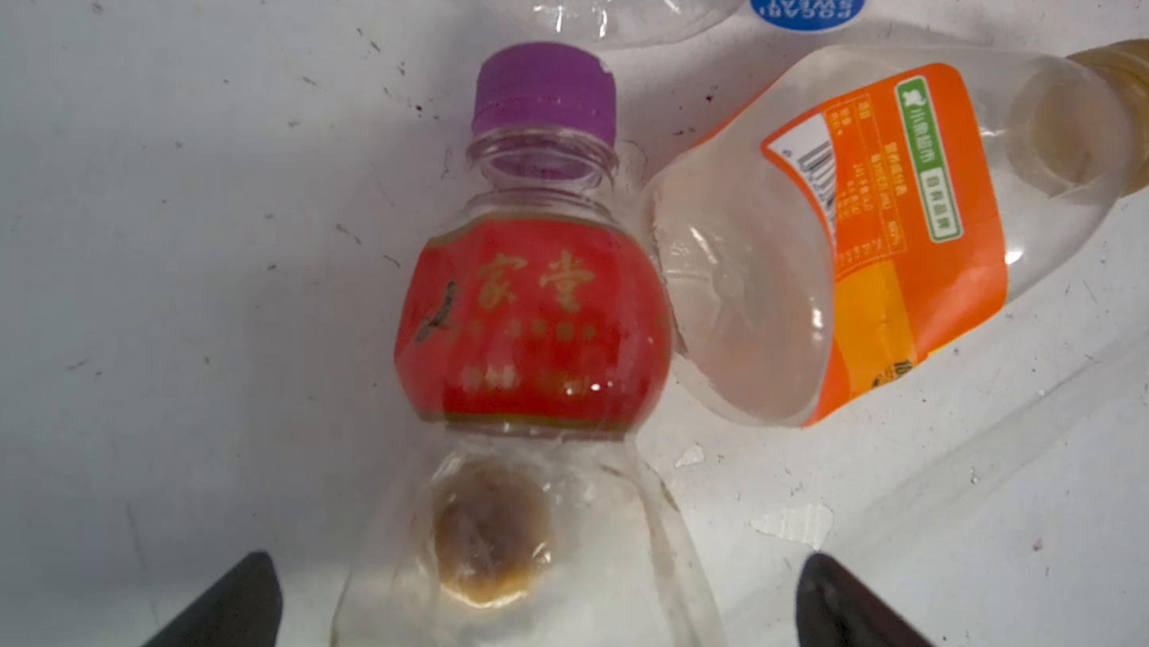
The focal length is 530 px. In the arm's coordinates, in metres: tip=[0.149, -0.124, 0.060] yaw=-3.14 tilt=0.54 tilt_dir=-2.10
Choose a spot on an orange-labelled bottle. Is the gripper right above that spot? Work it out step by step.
Orange-labelled bottle: pixel (890, 243)
Spot straight below the gripper: (487, 491)
Offset right in the picture ≈ 0.099 m
Offset up in the picture ≈ 0.060 m
Picture right, in the arm's axes = (cos(yaw), sin(yaw)) = (cos(-3.14), sin(-3.14)) = (-1.000, -0.002)
Picture up, in the arm's axes = (-sin(yaw), cos(yaw)) = (0.002, -1.000)
Move = offset right * picture right + offset up * picture up = 0.099 * (-1.000, -0.002) + 0.060 * (0.002, -1.000) = (-0.099, -0.060) m
Target = tip + move = (0.149, -0.124) + (-0.099, -0.060) = (0.050, -0.184) m
Distance to move = sqrt((-0.099)^2 + (-0.060)^2) = 0.116 m
Lined up (within 0.02 m)? 0.116 >= 0.02, so no
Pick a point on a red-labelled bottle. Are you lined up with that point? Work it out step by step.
Red-labelled bottle: pixel (529, 323)
Spot straight below the gripper: (487, 491)
Offset right in the picture ≈ -0.003 m
Offset up in the picture ≈ 0.044 m
Picture right, in the arm's axes = (cos(yaw), sin(yaw)) = (cos(-3.14), sin(-3.14)) = (-1.000, -0.002)
Picture up, in the arm's axes = (-sin(yaw), cos(yaw)) = (0.002, -1.000)
Move = offset right * picture right + offset up * picture up = -0.003 * (-1.000, -0.002) + 0.044 * (0.002, -1.000) = (0.003, -0.044) m
Target = tip + move = (0.149, -0.124) + (0.003, -0.044) = (0.152, -0.168) m
Distance to move = sqrt(0.003^2 + (-0.044)^2) = 0.044 m
Lined up (within 0.02 m)? 0.044 >= 0.02, so no
